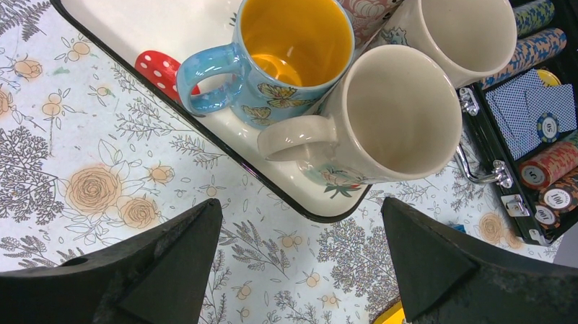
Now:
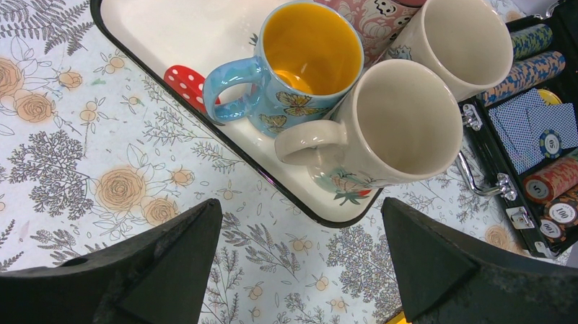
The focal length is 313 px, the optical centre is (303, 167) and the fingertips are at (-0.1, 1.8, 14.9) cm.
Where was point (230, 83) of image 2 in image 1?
[206, 75]
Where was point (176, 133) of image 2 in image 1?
[152, 126]
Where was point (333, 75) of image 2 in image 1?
[322, 60]
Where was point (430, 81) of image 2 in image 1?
[427, 70]
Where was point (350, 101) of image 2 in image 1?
[339, 92]
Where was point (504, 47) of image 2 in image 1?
[507, 30]
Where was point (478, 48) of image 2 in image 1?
[478, 30]
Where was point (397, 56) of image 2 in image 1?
[391, 39]
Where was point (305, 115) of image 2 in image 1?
[291, 107]
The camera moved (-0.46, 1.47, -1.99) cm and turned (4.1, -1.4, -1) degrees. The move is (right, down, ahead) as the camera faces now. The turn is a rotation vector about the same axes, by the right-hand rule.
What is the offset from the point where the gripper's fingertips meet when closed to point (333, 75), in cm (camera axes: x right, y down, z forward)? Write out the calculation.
Same point in image 1: (322, 60)
Lens distortion: small, but the point shifts too little to triangulate reliably
Depth by eye ≈ 30.0 cm
Right of the camera = (x - centre x) · depth / focal length = (333 - 303) · 30.0 / 313 = 2.9 cm
Down from the camera = (y - centre y) · depth / focal length = (75 - 167) · 30.0 / 313 = -8.8 cm
From the fingertips = (right, down, depth) - fingertips = (2.9, -8.8, 30.0) - (-0.1, 1.8, 14.9) = (3.0, -10.6, 15.1) cm
Would closing now pinch that exact spot? no
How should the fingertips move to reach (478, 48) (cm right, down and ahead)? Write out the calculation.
Same point in image 1: (478, 30)
Lens distortion: small
Corrected for the turn = (478, 30) rotated by (-4.1, 1.4, 1) degrees = (485, 57)
Parallax in y = 57 - 48 = 9 px, too small to triangulate
Depth by eye ≈ 28.5 cm
Right of the camera ≈ 16.1 cm
Down from the camera ≈ -10.9 cm
From the fingertips = (right, down, depth) - fingertips = (16.1, -10.9, 28.5) - (-0.1, 1.8, 14.9) = (16.2, -12.7, 13.6) cm
Would closing now pinch that exact spot? no
